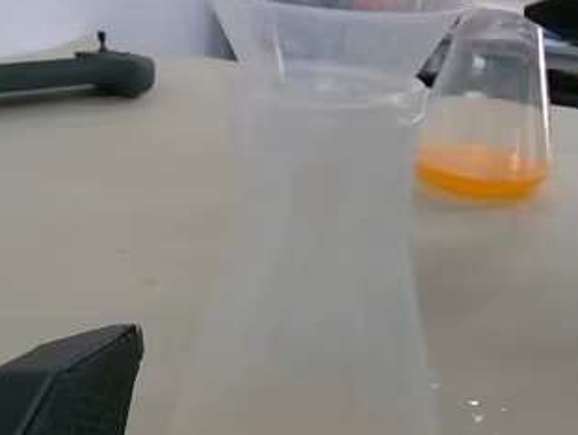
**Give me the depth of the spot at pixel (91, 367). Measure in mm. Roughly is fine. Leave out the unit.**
84

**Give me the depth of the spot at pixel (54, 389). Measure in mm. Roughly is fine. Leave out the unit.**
74

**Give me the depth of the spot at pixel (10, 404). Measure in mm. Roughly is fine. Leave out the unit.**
71

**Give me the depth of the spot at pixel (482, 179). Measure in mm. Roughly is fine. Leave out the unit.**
476

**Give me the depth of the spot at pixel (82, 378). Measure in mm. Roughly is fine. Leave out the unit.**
80

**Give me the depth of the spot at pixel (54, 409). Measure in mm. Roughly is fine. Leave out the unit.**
72

